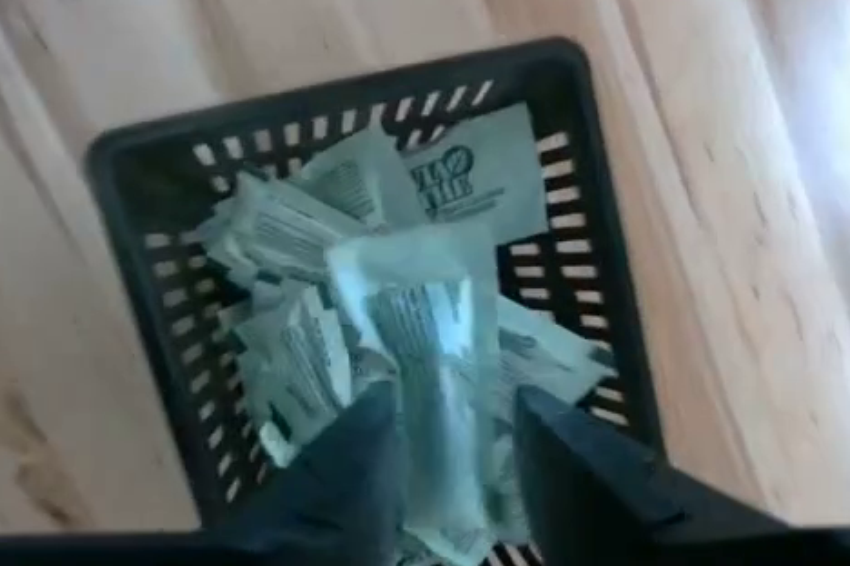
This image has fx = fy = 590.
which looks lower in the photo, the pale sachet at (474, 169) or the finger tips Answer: In the photo, the finger tips appear lower than the pale sachet at (474, 169).
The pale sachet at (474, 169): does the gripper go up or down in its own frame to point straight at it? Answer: Move the gripper up.
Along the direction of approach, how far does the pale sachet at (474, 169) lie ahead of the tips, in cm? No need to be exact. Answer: 6 cm from the fingertips.
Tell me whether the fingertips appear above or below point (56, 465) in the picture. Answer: The fingertips appear above point (56, 465) in the picture.
